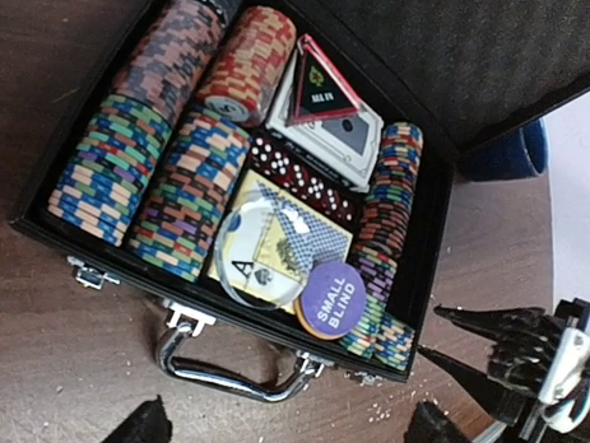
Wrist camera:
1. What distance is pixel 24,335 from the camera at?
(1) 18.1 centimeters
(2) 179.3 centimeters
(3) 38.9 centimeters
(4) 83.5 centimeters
1
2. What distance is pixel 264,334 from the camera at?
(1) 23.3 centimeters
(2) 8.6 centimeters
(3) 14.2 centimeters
1
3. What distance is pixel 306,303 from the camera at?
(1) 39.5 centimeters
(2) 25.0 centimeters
2
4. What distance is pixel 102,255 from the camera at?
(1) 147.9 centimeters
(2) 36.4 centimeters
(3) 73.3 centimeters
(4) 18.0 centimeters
4
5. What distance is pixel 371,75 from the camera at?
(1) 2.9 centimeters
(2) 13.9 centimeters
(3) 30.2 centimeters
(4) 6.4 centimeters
3
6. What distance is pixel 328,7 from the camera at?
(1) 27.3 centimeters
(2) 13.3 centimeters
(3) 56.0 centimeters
1
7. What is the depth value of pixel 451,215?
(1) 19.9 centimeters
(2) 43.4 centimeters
2
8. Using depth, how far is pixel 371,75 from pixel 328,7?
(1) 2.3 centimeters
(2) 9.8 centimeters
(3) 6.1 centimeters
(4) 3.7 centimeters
3
